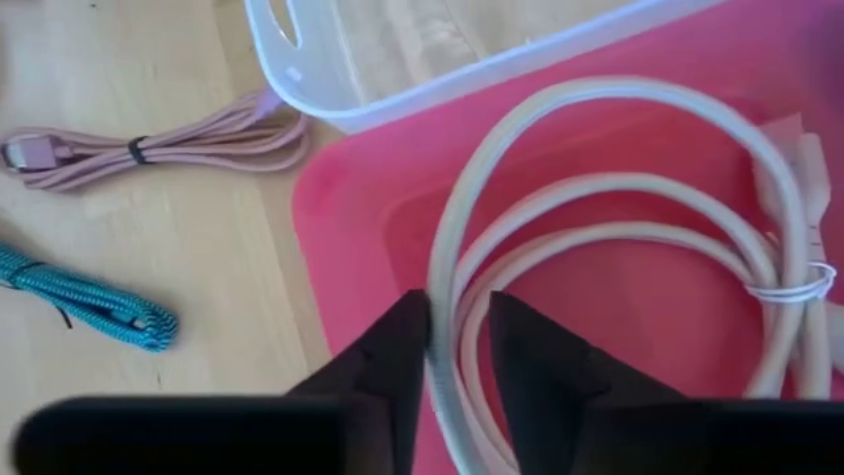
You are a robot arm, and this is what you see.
What's the fingertip-to-target distance if the target is the pink bin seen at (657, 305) (mm)? Format: JSON

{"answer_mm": 102}

